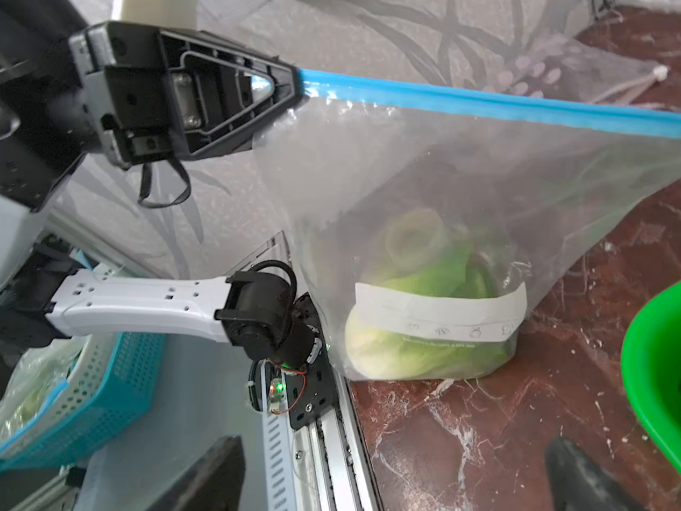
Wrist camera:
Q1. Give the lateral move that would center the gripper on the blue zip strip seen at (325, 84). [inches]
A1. 1.4 in left to line up with the blue zip strip seen at (325, 84).

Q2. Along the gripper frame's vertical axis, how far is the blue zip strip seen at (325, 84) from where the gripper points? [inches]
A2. The gripper's vertical error to the blue zip strip seen at (325, 84), expressed in its own frame, is 2.9 in up.

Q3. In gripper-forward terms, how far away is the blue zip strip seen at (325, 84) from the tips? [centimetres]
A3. 14.4 cm from the fingertips.

